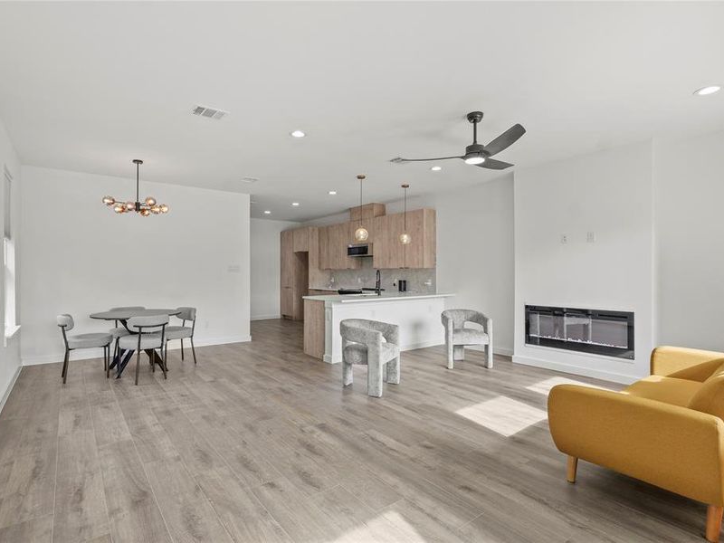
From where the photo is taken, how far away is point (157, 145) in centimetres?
464

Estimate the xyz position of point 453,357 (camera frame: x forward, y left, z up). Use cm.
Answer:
(588, -140, -131)

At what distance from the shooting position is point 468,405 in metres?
3.96

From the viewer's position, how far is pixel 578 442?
2.36 m

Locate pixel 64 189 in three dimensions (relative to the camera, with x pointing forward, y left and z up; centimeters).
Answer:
(585, 459, 126)

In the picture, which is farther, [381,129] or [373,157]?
[373,157]

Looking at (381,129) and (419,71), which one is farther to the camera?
(381,129)

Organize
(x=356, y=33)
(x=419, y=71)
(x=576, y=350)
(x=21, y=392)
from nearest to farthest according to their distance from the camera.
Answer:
(x=356, y=33) < (x=419, y=71) < (x=21, y=392) < (x=576, y=350)

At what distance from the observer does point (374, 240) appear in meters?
8.45

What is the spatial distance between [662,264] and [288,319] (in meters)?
8.67

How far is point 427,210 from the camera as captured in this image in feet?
24.8

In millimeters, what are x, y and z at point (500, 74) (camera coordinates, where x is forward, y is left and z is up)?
(3023, -1084, 1540)

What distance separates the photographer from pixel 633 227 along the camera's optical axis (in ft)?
15.5

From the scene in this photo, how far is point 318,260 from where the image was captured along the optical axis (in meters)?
10.2

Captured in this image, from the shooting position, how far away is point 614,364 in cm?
488

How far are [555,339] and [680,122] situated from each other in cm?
294

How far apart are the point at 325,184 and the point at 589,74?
4387 millimetres

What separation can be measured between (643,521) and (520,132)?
286cm

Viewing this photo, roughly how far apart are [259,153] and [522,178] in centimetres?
383

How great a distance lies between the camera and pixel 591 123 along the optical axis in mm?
4054

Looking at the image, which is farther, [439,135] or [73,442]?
[439,135]

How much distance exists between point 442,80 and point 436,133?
117 centimetres

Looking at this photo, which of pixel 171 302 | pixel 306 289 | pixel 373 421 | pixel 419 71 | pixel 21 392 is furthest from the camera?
pixel 306 289
